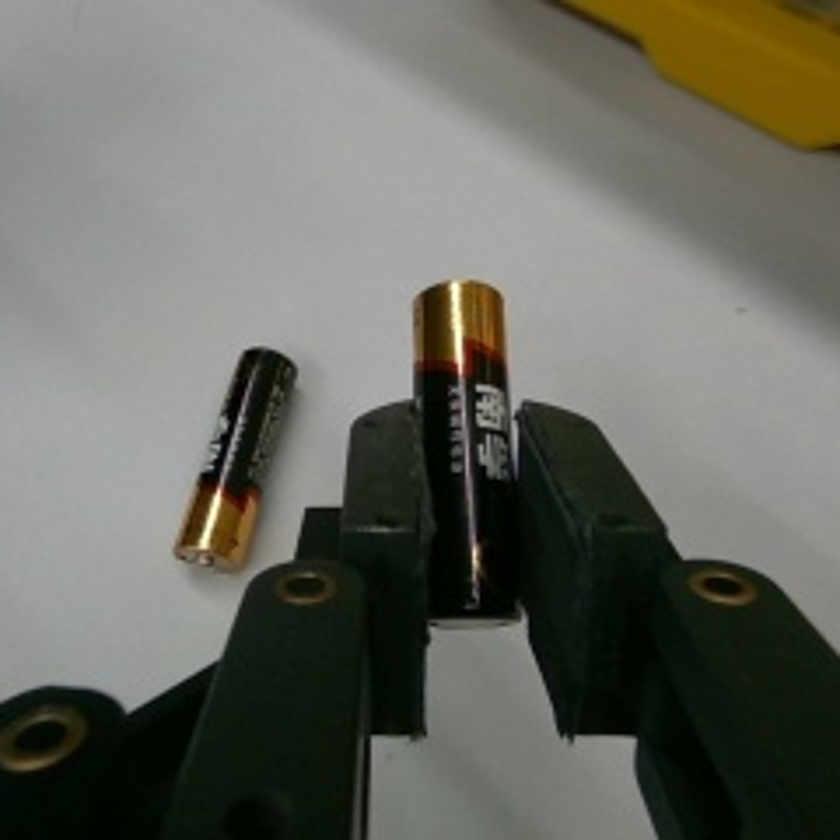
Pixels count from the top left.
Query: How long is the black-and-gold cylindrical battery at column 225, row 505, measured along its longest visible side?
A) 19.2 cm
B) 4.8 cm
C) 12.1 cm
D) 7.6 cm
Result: B
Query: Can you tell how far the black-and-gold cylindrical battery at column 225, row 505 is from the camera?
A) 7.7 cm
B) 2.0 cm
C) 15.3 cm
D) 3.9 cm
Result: C
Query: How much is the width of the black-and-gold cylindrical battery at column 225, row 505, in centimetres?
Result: 1.3 cm.
